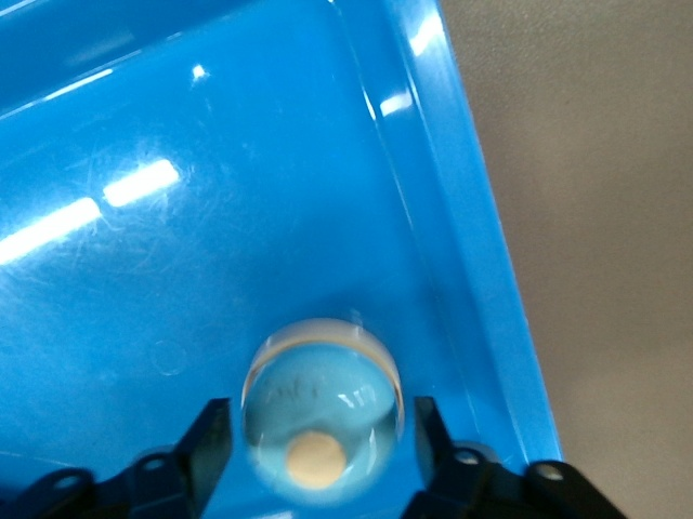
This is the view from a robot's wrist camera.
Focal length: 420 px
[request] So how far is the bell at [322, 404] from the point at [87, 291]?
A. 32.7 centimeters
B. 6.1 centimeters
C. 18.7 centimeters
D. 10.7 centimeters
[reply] D
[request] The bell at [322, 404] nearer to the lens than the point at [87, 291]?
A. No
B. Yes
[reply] B
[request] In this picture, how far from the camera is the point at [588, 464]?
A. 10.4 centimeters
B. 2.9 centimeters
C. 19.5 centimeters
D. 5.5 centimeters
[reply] C
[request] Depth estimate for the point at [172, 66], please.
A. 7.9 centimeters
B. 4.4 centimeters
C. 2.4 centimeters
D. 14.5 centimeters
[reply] D
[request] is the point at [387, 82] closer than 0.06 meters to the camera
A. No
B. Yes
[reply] A
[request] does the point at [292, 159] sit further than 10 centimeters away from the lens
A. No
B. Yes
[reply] B
